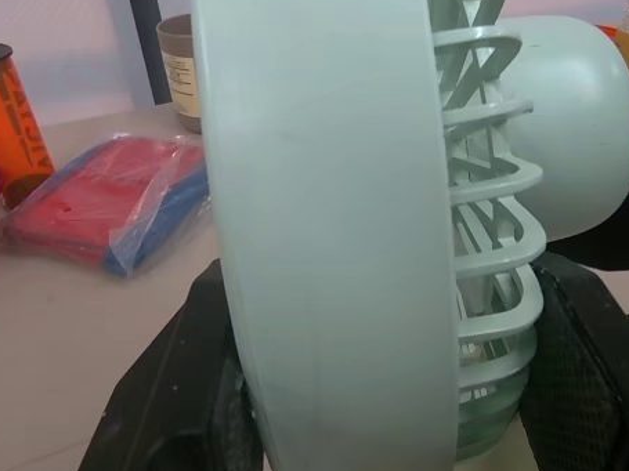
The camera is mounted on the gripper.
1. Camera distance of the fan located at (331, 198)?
about 2.3 in
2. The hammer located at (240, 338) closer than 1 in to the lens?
The camera can't see the hammer from here.
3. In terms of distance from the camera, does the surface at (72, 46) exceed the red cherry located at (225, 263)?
I can't answer that: there isn't a red cherry in the photo.
